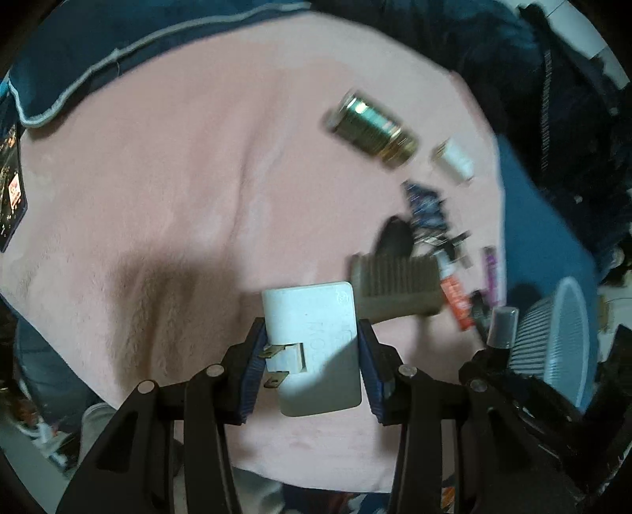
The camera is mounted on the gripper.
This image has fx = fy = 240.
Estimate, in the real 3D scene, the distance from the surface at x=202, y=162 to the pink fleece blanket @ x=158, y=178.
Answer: The estimated distance from the pink fleece blanket @ x=158, y=178 to the surface at x=202, y=162 is 3.5 centimeters.
